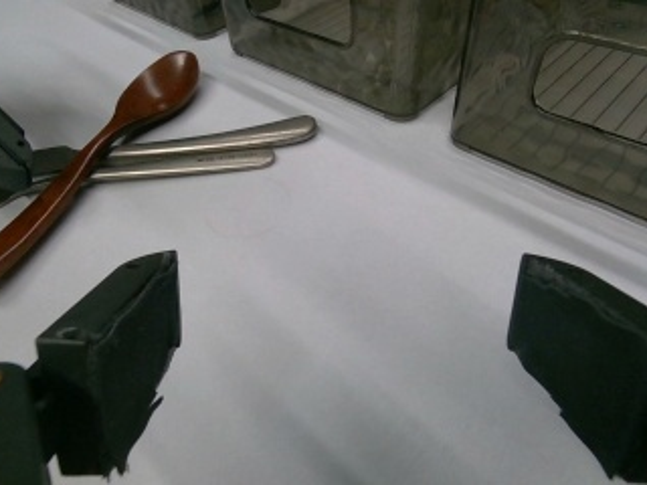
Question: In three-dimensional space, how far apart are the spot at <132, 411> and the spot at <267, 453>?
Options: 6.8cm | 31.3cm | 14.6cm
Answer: 6.8cm

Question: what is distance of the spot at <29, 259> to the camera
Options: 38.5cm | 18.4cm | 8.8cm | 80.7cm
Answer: 18.4cm

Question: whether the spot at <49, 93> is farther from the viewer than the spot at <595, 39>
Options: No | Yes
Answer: Yes

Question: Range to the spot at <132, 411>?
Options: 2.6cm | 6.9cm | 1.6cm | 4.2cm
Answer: 6.9cm

